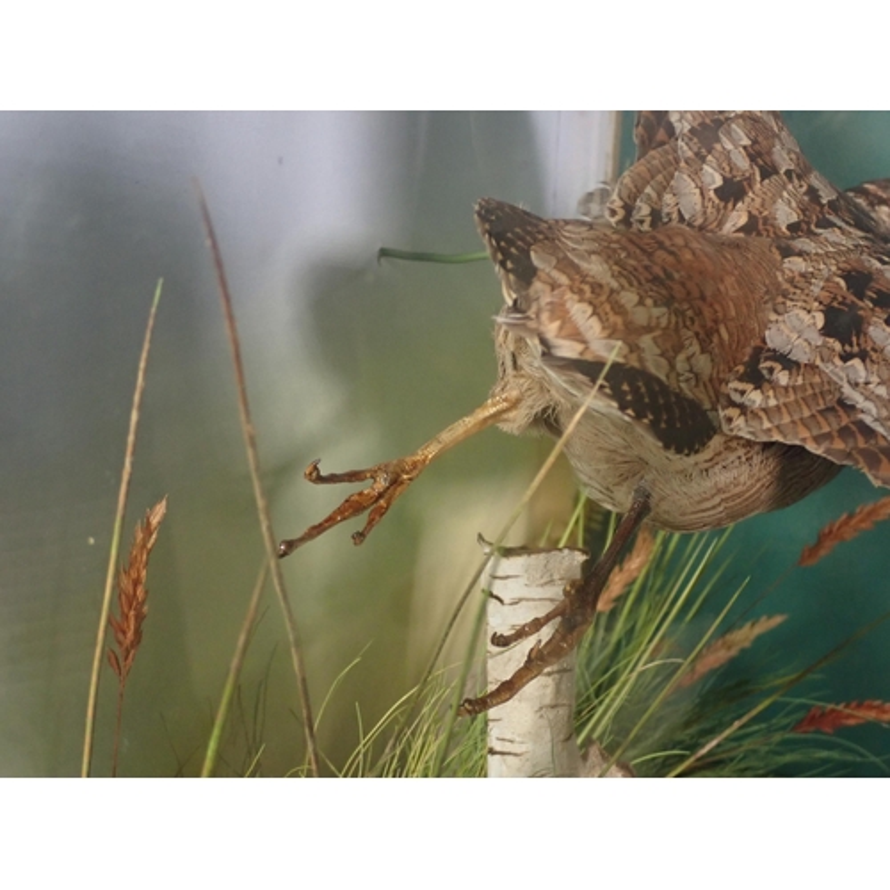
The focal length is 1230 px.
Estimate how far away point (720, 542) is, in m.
0.316
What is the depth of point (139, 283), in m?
0.294
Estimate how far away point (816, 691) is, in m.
0.318
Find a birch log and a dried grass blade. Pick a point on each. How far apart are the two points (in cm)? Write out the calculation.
Birch log: at (552, 691), depth ≈ 30.2 cm
Dried grass blade: at (258, 492), depth ≈ 29.7 cm
Gap across the image ≈ 8.7 cm
Depth gap = 30.2 − 29.7 = 0.5 cm
Distance = √(gap across the image² + depth gap²) = √(8.7² + 0.5²) = 8.7 cm
